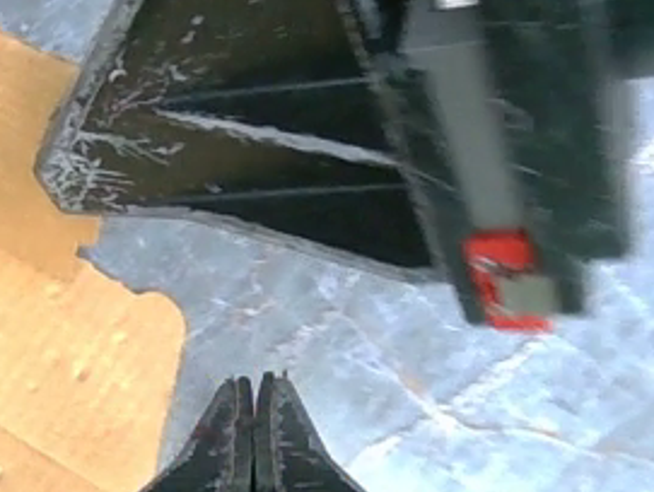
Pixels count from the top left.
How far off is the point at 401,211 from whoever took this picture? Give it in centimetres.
14.2
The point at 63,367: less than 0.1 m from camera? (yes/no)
no
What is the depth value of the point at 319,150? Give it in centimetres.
13.1
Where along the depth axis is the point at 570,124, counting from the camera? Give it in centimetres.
9.4
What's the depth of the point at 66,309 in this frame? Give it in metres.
0.225
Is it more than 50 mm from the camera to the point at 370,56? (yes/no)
yes
